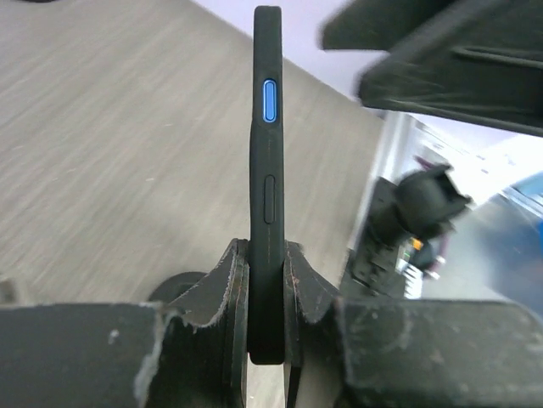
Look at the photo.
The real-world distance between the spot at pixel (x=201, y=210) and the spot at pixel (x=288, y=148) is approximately 0.185 meters.
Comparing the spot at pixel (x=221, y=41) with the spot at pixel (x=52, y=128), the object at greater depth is the spot at pixel (x=221, y=41).
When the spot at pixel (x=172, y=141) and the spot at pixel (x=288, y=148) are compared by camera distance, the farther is the spot at pixel (x=288, y=148).
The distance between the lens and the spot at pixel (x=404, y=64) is 0.118 meters.
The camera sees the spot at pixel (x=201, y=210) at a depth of 0.436 meters.
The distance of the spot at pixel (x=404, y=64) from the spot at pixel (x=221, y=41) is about 0.557 meters.
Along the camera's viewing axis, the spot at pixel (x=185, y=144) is 0.472 meters out.
